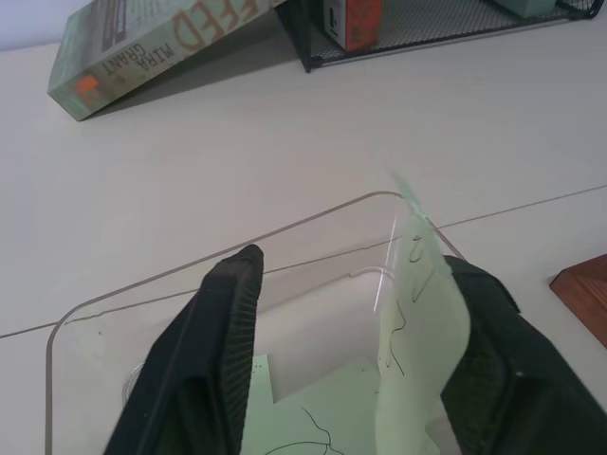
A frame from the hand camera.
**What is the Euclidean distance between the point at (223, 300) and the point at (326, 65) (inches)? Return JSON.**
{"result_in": 13.1}

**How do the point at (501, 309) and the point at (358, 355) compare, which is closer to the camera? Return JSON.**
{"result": "point at (501, 309)"}

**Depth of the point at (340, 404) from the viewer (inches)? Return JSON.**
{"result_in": 5.9}

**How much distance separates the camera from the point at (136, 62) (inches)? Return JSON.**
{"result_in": 12.3}

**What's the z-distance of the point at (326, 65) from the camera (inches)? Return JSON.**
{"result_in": 13.9}

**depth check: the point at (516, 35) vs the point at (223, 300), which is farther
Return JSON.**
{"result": "point at (516, 35)"}

